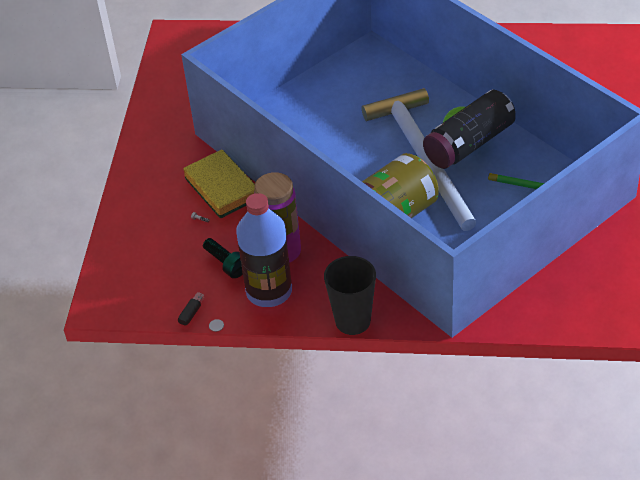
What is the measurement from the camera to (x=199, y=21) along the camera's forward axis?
2.40 meters

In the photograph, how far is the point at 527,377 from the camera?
107.83 inches

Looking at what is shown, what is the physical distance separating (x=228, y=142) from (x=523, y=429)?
943mm

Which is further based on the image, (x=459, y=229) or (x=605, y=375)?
(x=605, y=375)

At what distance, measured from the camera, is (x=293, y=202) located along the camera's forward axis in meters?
1.91

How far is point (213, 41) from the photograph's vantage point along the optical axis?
2.09 meters

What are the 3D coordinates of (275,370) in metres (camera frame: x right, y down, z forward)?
(-0.094, 0.276, 2.791)

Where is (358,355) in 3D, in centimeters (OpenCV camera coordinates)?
(8.2, 24.5, 280.5)

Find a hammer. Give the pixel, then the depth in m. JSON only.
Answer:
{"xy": [416, 142], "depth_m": 2.112}

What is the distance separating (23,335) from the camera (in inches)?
114.14

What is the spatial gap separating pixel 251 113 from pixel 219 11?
172.8 cm

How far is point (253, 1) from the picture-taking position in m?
3.67

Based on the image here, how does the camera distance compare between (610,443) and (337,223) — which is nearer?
(337,223)

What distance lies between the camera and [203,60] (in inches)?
82.66

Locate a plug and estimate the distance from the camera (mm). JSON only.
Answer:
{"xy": [190, 309], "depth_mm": 1920}

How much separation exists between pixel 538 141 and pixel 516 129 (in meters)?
0.04

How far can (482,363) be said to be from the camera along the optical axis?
9.090ft

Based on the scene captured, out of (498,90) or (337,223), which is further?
(498,90)

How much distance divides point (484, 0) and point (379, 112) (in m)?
1.55
